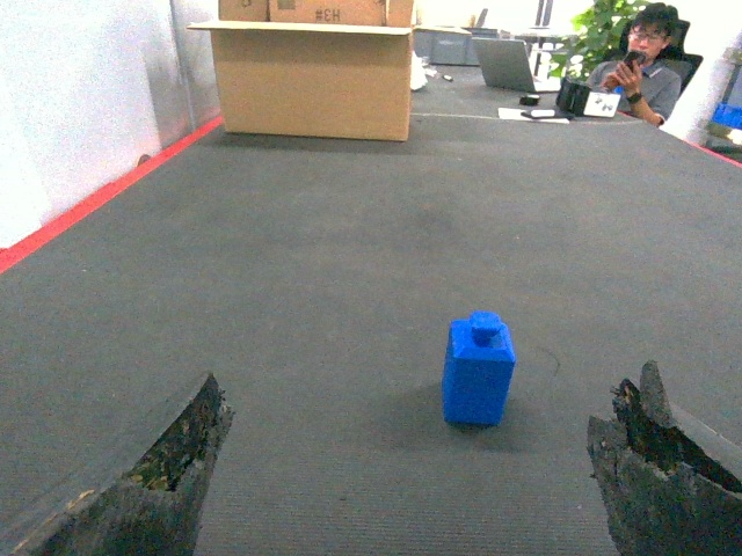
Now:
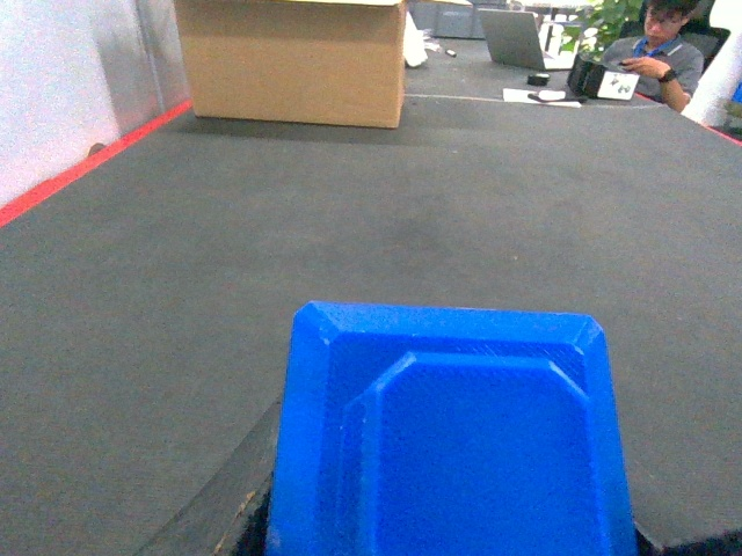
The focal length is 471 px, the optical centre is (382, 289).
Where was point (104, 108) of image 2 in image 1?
[150, 124]
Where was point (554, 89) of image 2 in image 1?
[544, 108]
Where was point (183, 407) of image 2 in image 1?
[266, 338]
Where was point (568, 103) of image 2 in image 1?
[557, 120]
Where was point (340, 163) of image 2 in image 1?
[360, 169]
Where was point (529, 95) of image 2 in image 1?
[522, 113]
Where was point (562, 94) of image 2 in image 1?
[552, 112]
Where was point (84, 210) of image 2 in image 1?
[147, 205]
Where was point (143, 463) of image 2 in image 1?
[244, 372]
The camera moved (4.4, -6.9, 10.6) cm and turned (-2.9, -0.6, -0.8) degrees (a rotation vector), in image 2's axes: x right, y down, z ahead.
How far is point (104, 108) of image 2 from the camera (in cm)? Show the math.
Match in image 1: (150, 124)
Lens distortion: small
With the camera's turn undone = (150, 124) rotated by (2.9, 0.6, 0.8) degrees = (154, 94)
Parallax in x = 154 − 104 = 50 px
Pixels from centre = 154 − 382 = -228 px
Depth = (focal length × move right − pixels from centre × move ahead) / parallax = (471 × 4.4 − (-228) × 10.6) / 50 = (2072.4 − (-2416.8)) / 50 = 4489.2 / 50 = 89.8 cm
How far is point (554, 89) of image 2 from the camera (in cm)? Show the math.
Match in image 1: (544, 108)
Lens distortion: small
With the camera's turn undone = (544, 108) rotated by (2.9, 0.6, 0.8) degrees = (556, 82)
Parallax in y = 82 − 89 = -7 px, too small to triangulate
Depth ≈ 151.8 cm
